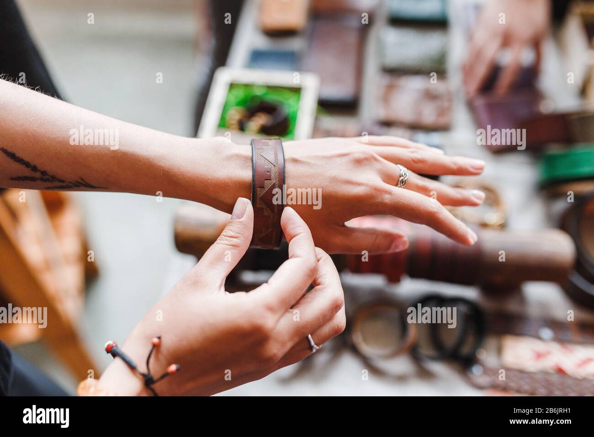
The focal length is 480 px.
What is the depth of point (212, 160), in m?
0.29
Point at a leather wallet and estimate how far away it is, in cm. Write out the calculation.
Pixel: (336, 57)
Edges: (334, 18), (338, 103)
Size in the image = √((338 - 334)² + (103 - 18)²) = 85 px
Real size ≈ 9.1 cm
Depth = focal length × real size / size in the image = 480 × 9.1 / 85 = 51.4 cm
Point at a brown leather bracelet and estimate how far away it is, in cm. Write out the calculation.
Pixel: (267, 192)
Edges: (267, 140), (267, 248)
Size in the image = 248 - 140 = 108 px
Real size ≈ 6.4 cm
Depth = focal length × real size / size in the image = 480 × 6.4 / 108 = 28.4 cm
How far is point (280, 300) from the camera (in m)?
0.23
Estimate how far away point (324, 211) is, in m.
0.29
